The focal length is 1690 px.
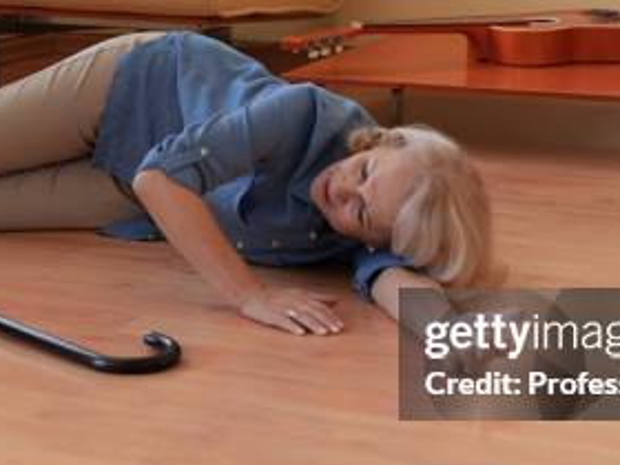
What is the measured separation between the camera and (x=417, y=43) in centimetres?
444

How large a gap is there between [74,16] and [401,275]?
2122 mm

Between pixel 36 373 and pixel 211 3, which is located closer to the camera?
pixel 36 373

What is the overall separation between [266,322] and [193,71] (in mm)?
494

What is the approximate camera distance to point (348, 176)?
8.06ft

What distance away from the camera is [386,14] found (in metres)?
5.14

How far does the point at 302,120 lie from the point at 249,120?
3.8 inches

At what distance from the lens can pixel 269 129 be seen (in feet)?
8.17

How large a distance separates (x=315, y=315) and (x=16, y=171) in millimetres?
798

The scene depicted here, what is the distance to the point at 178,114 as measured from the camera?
279cm

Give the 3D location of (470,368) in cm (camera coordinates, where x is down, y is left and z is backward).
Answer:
(18, -22, -231)

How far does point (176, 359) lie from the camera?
2.34 meters

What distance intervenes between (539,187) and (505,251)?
1.86 feet

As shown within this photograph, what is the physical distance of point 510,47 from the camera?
4.01 m

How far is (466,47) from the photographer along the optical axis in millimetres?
4294

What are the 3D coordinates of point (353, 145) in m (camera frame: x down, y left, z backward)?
(-0.13, -0.06, -2.52)

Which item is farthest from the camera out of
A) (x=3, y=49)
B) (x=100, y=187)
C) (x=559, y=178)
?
(x=3, y=49)

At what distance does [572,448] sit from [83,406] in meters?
0.62

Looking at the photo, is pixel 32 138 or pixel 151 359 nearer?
pixel 151 359

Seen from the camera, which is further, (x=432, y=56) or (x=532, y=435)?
(x=432, y=56)

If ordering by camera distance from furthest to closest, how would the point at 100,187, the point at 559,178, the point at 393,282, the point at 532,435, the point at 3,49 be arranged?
1. the point at 3,49
2. the point at 559,178
3. the point at 100,187
4. the point at 393,282
5. the point at 532,435

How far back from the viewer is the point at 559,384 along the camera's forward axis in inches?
90.5

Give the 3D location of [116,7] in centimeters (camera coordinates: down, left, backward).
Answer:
(-57, 49, -429)
